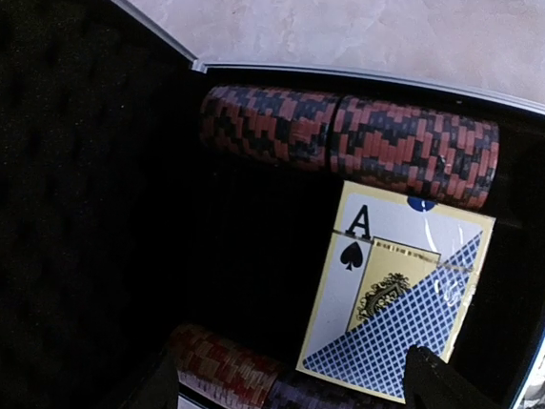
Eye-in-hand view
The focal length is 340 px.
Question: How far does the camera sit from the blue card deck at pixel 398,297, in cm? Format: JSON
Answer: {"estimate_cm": 12.8}

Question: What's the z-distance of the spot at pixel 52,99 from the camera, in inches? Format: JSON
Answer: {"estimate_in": 4.0}

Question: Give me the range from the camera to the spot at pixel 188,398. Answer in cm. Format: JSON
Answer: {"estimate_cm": 18.3}

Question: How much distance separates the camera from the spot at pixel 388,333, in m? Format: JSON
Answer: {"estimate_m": 0.130}

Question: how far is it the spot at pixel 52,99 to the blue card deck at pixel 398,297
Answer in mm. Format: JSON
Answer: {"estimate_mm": 155}

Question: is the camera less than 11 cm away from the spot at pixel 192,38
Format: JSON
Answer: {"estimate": false}

